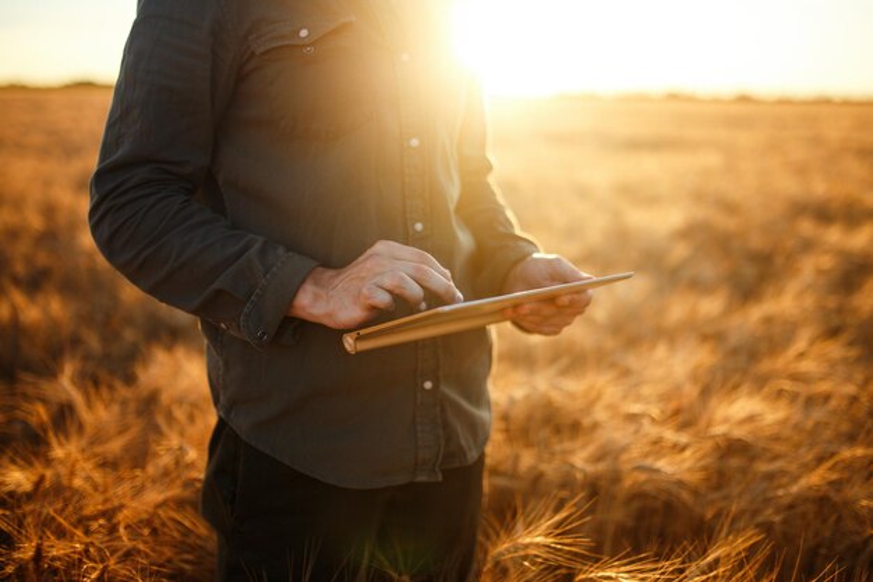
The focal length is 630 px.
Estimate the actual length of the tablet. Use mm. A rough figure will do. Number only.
212
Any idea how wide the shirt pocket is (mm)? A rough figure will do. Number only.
109
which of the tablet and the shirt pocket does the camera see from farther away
shirt pocket
